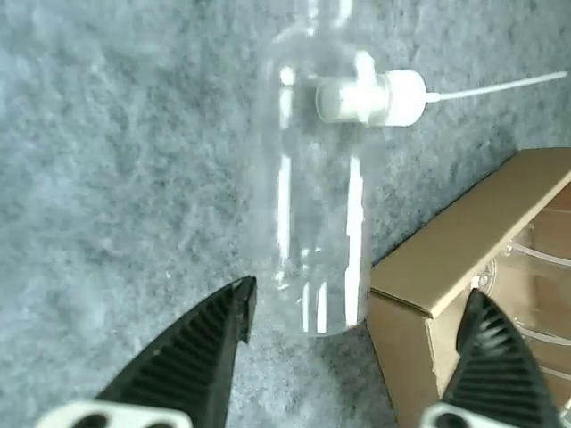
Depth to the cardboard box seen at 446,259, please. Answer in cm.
17.3

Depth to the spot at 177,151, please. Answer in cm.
12.8

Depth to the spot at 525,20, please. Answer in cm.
20.3

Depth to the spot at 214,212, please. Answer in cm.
13.8

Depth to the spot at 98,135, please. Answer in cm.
11.6

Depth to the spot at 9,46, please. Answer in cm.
10.2

